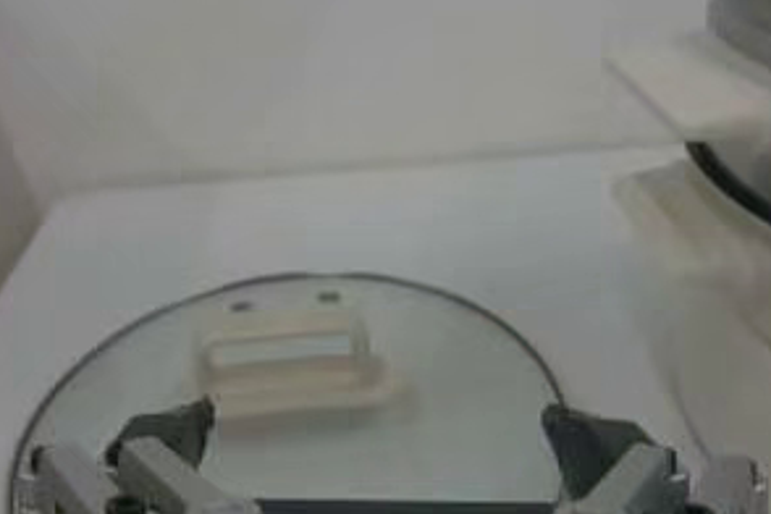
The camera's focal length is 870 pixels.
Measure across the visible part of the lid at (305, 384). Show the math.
Real size: about 27.3 cm
Edge pixels: (62, 381), (558, 389)
Size in the image = sqrt((558 - 62)^2 + (389 - 381)^2) = 496 px
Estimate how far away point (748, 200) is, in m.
0.32
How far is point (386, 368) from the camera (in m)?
0.43
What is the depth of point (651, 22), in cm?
65.6
